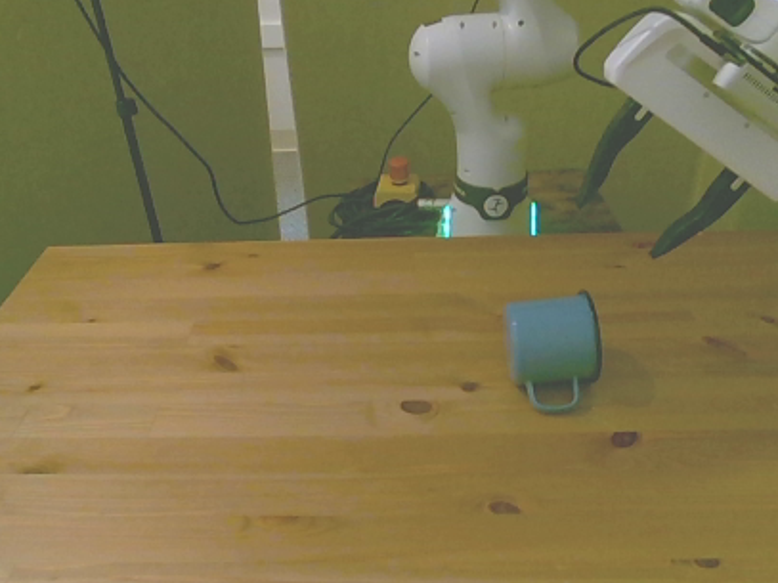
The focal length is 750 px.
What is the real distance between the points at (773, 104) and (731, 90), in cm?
3.6
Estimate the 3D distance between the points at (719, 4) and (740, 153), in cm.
12.6
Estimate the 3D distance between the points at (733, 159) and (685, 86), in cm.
7.7
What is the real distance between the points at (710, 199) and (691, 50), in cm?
13.0
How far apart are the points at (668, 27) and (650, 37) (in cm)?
1.4
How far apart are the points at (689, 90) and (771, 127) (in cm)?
7.8
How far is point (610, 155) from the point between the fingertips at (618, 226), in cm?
7.1
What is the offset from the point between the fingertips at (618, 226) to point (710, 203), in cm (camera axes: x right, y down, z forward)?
7.2, -1.8, -2.6
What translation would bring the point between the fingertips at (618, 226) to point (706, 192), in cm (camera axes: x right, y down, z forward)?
7.0, -2.8, -2.3
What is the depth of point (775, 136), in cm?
62.3
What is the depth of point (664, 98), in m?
0.615
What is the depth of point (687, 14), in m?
0.581
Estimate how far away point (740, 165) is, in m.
0.635
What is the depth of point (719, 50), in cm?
59.1
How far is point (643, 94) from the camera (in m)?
0.616
